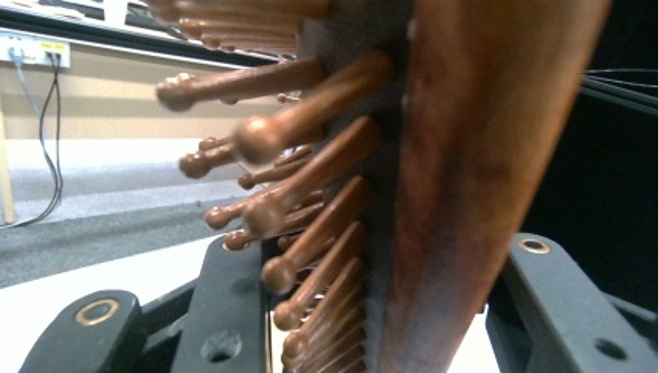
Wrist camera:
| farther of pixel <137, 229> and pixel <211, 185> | pixel <211, 185> |
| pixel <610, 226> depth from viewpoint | 98 cm |
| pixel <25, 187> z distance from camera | 125 cm |
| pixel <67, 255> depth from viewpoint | 120 cm |
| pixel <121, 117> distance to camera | 131 cm |
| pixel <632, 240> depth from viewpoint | 95 cm |
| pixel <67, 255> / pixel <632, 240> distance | 182 cm |
